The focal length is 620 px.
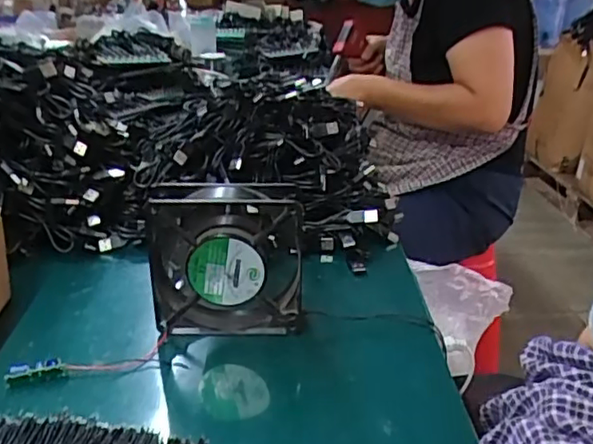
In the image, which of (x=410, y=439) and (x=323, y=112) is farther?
(x=323, y=112)

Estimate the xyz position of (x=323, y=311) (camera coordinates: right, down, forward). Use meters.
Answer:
(0.022, 0.074, 0.515)

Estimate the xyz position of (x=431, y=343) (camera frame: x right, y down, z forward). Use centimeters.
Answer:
(10.9, 9.8, 50.0)

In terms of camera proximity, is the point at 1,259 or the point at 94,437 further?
the point at 1,259

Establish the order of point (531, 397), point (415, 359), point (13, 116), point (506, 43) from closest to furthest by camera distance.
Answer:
point (531, 397), point (415, 359), point (13, 116), point (506, 43)

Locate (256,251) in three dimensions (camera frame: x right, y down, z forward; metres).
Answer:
(-0.031, 0.023, 0.481)

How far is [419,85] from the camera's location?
3.650ft

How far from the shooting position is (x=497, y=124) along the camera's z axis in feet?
3.518

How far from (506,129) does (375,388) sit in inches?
31.04

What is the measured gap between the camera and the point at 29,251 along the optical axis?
2.027 feet

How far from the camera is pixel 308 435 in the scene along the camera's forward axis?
41.3 centimetres

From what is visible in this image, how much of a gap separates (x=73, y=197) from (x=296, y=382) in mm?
306

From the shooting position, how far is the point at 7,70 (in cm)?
61.1

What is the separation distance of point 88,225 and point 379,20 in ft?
2.755

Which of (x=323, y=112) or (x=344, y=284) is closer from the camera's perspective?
(x=344, y=284)

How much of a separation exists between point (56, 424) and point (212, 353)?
5.91 inches

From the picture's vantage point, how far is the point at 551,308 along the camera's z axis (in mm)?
1787

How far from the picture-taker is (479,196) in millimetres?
1115

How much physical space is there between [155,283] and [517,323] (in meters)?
1.450

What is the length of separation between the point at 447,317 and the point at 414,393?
518 mm

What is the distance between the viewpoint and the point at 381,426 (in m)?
0.412

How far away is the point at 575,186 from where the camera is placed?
7.727ft

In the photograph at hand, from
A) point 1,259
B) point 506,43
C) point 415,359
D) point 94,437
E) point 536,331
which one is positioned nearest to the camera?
point 94,437
